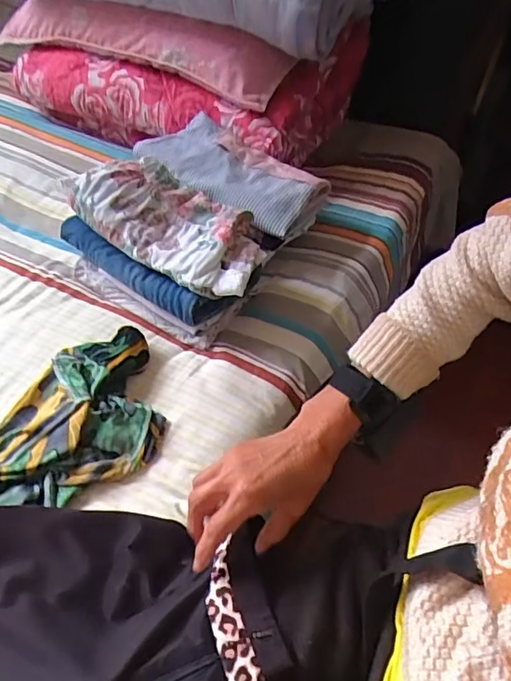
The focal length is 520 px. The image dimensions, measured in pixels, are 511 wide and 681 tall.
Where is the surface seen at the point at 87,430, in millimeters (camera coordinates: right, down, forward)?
(-190, 102, 596)

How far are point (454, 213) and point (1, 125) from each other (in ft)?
3.078

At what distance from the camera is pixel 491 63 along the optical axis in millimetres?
1036

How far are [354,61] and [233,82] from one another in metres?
0.318

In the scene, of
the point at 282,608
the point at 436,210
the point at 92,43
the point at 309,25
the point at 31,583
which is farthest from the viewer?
the point at 436,210

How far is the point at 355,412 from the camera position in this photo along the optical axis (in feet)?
1.470

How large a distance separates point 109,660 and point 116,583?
83 millimetres

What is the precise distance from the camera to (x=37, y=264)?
781 mm

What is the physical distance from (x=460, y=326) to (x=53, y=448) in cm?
43.7

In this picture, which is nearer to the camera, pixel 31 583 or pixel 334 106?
pixel 31 583

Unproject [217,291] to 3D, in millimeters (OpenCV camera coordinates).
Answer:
(-48, -61, 657)

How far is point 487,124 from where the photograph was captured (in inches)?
44.31

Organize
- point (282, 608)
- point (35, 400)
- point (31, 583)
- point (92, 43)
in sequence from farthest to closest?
point (92, 43), point (35, 400), point (31, 583), point (282, 608)

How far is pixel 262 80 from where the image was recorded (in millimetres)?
848

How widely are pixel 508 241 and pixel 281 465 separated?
24.7cm

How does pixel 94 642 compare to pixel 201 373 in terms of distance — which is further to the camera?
pixel 201 373

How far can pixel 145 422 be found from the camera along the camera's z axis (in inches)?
23.67

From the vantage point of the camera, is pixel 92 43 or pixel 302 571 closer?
pixel 302 571

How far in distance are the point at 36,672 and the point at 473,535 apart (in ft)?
1.129

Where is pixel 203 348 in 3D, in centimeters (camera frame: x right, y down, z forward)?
(-7.0, 1.1, 71.3)

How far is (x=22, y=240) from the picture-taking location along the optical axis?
829mm

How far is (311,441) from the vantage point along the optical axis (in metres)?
0.445

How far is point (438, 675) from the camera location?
33.9cm
